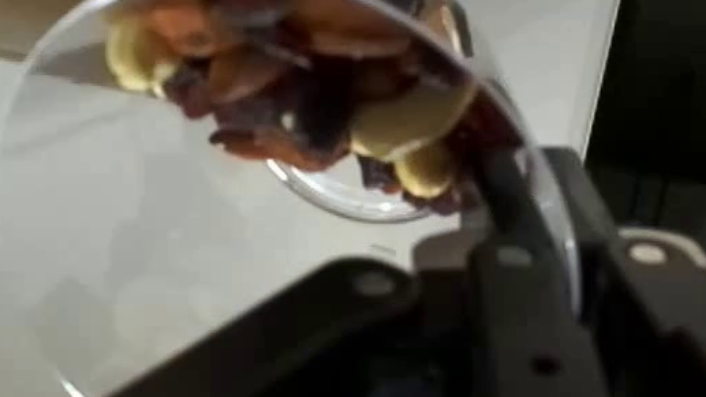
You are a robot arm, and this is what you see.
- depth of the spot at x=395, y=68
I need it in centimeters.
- Estimated at 16.6 centimeters.
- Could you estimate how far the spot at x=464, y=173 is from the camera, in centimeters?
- I'd estimate 16.1 centimeters.
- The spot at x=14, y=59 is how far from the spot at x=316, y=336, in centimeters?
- About 246.0 centimeters apart.
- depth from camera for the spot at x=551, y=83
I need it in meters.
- Roughly 2.257 meters.
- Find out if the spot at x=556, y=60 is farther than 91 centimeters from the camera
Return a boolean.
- True
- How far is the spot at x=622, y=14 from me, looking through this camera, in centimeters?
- It's roughly 238.0 centimeters from the lens.
